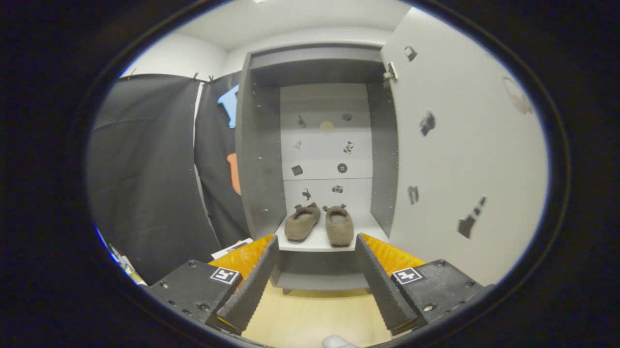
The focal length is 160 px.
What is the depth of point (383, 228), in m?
0.446
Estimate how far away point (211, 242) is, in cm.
87.7
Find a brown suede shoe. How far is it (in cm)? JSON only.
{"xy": [302, 220], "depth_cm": 42.5}
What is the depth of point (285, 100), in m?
0.574
